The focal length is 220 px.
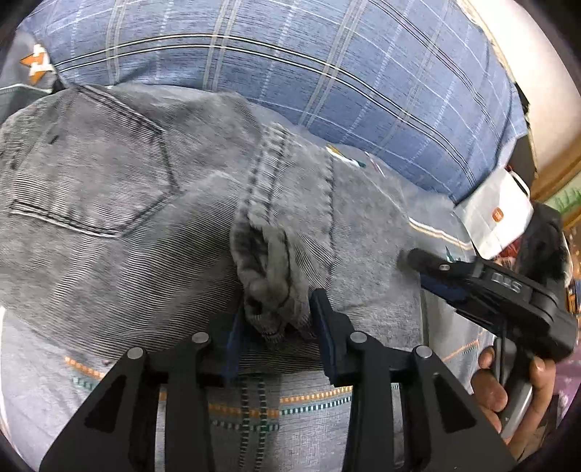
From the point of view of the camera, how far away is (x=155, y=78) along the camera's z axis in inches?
7.92

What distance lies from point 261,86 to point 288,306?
0.272m

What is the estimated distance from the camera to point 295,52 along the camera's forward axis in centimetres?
21.0

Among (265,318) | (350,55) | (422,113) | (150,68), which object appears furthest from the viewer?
(422,113)

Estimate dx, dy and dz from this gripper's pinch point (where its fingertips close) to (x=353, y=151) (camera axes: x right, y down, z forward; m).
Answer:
(0.119, -0.175, 0.199)

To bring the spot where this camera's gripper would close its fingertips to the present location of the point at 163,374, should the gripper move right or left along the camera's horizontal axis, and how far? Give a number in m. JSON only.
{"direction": "left", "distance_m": 0.040}

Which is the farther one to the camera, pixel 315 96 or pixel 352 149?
pixel 352 149

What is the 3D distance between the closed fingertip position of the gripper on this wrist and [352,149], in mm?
296

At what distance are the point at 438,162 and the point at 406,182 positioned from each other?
106 millimetres

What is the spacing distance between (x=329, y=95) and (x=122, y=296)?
1.058ft

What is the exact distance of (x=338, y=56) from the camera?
0.711 ft

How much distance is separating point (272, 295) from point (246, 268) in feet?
0.059

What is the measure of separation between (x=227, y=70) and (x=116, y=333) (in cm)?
29.2

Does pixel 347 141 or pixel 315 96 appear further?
pixel 347 141

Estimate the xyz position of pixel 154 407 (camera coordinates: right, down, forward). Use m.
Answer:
(-0.042, 0.057, 0.049)

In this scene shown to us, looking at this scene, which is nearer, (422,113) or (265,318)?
(265,318)

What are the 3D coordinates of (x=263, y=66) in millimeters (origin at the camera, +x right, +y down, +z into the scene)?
(-21, -216, 220)

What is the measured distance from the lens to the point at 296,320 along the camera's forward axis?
10.0 centimetres

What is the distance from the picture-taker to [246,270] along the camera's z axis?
10.3 cm

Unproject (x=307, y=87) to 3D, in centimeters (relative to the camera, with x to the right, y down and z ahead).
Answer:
(3.7, -20.3, 25.1)

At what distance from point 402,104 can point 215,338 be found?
38.8 centimetres

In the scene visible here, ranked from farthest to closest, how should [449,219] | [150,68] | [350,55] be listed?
[449,219], [350,55], [150,68]

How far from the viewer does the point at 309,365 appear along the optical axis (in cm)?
10.7

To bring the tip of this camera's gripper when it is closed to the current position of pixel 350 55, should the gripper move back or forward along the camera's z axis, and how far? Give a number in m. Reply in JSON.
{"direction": "forward", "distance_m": 0.085}

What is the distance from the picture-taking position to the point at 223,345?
0.237ft

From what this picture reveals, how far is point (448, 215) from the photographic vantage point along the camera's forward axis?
400 millimetres

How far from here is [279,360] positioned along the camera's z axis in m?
0.103
